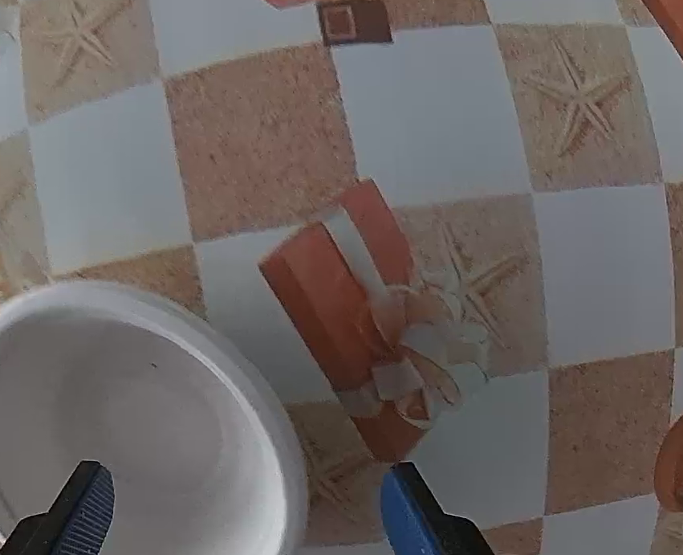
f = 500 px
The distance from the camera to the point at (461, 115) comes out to 16.7 centimeters.
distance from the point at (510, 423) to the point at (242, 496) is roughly 10.3 centimeters
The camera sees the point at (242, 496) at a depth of 16.7 centimeters.
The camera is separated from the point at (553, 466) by 17.4 centimeters.
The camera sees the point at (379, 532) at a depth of 18.3 centimeters.
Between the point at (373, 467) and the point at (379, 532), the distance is 3.0 centimeters.
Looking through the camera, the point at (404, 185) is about 17.1 centimeters away.
